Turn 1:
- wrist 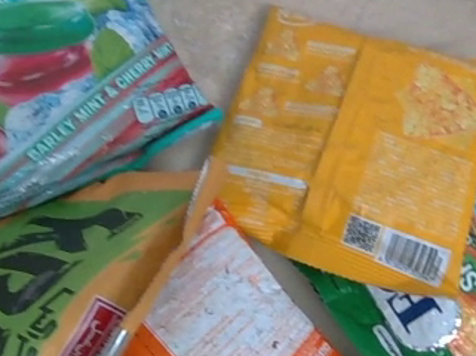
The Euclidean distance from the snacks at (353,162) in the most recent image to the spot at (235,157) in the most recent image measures 0.056 m.
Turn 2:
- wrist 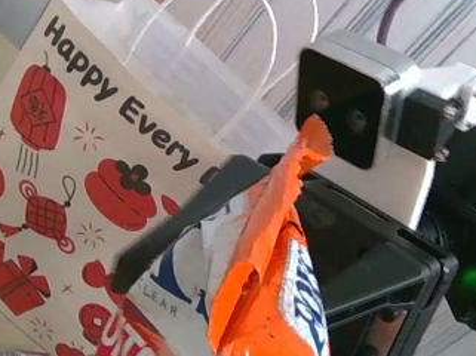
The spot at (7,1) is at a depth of 0.852 m.
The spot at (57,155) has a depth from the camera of 0.438 m.
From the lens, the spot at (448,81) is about 0.210 m away.
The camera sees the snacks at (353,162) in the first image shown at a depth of 0.264 m.
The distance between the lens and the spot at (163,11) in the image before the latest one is 0.318 m.
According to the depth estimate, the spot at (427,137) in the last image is 0.204 m from the camera.
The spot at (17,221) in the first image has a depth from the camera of 0.243 m.
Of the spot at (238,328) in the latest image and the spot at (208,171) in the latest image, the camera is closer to the spot at (238,328) in the latest image.
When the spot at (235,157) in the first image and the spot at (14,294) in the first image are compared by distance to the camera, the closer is the spot at (14,294) in the first image.
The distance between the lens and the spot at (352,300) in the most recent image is 0.189 m.
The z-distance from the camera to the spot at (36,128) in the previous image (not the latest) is 0.250 m.
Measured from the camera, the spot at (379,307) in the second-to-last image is 0.271 m away.
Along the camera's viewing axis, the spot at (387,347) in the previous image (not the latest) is 0.264 m out.
